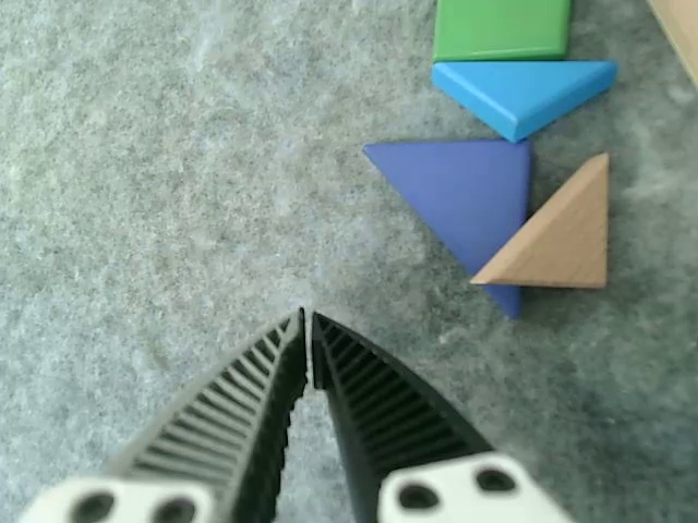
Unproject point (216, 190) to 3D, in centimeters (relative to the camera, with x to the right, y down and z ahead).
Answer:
(-3.7, -2.0, 15.0)

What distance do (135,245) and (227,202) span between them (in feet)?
0.11

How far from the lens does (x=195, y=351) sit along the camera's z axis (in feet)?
0.49

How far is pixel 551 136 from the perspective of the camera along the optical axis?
0.420ft

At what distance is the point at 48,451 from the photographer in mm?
159

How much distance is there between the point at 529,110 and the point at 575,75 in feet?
0.04

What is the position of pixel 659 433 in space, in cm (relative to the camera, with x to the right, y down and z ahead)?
(7.6, 4.2, 11.8)

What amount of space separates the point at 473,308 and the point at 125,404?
0.11 metres

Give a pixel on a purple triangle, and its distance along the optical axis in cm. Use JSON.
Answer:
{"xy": [464, 196], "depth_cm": 12.7}

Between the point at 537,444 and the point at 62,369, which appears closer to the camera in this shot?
the point at 537,444

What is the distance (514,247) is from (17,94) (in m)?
0.17

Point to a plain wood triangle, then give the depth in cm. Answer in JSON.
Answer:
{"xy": [556, 242], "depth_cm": 11.4}

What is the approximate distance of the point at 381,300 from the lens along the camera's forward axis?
13.5 cm

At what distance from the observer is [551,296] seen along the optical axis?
12.5 cm

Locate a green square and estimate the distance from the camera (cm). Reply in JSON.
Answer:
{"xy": [502, 27], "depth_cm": 12.4}

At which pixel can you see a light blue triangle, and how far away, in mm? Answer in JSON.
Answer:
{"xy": [524, 89], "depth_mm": 121}

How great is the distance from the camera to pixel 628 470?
0.390 ft

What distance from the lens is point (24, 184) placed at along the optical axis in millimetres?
168

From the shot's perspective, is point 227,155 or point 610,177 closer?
point 610,177

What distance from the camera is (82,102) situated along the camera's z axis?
16.5 cm
